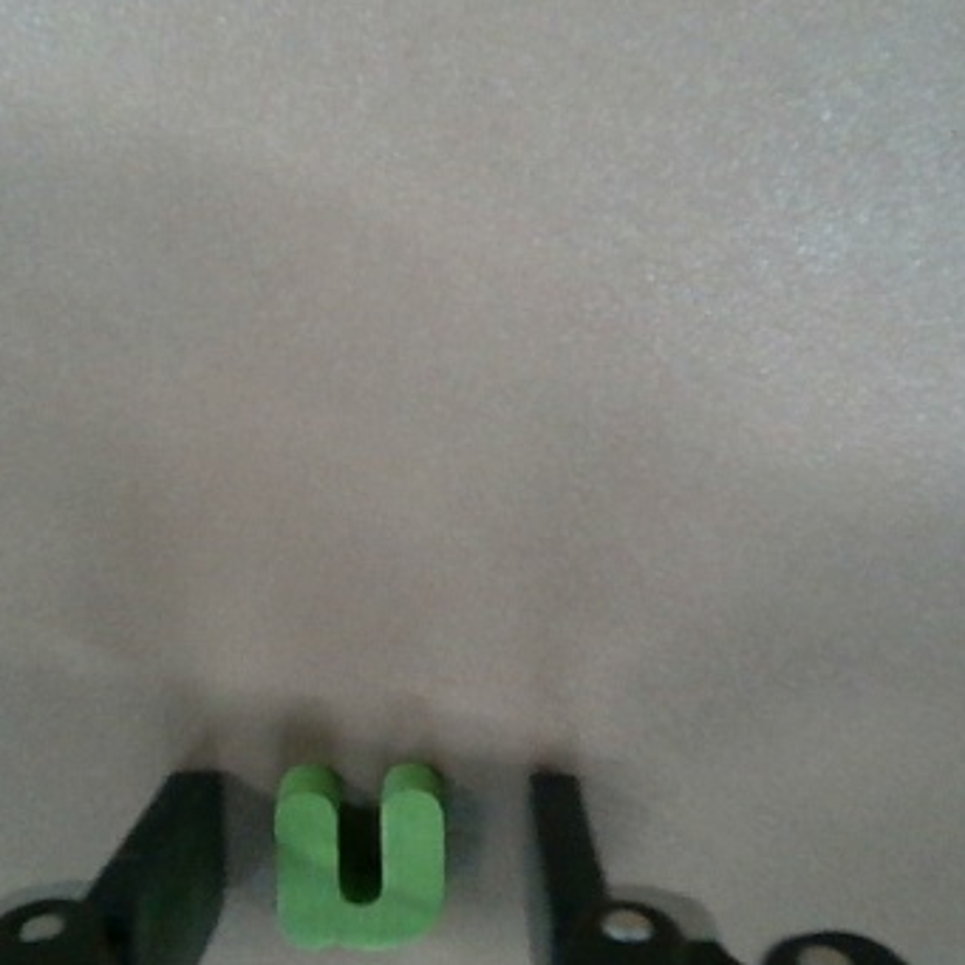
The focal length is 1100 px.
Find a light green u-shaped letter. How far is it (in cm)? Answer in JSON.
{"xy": [335, 906], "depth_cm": 14.8}
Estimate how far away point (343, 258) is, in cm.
13.9
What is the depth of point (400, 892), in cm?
14.7
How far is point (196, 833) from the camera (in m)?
0.148
